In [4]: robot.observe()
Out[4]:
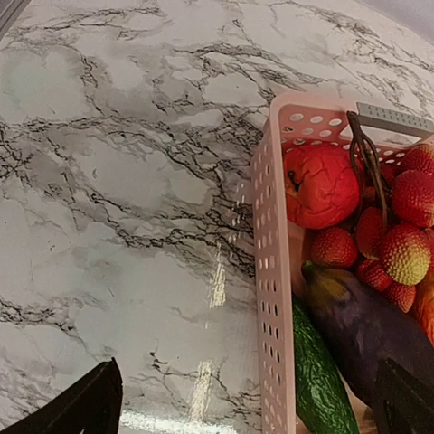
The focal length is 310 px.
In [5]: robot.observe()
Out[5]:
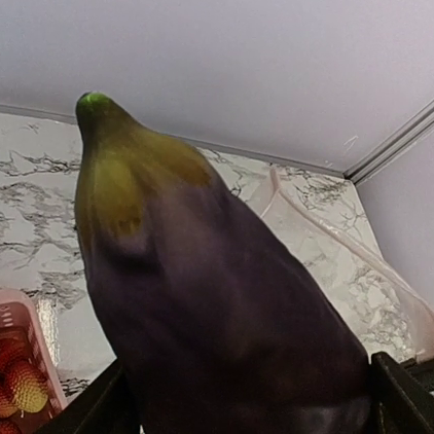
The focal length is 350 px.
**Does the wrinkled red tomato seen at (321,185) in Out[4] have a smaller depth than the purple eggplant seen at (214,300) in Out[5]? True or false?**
False

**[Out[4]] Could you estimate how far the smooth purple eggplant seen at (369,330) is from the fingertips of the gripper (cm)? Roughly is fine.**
~13 cm

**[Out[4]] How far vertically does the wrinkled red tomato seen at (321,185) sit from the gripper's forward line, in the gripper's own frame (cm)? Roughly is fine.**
Up 3 cm

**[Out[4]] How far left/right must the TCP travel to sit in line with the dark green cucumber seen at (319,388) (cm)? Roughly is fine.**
Right 5 cm

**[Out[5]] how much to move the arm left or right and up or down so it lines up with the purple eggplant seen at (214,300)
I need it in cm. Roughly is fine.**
Left 1 cm; up 4 cm

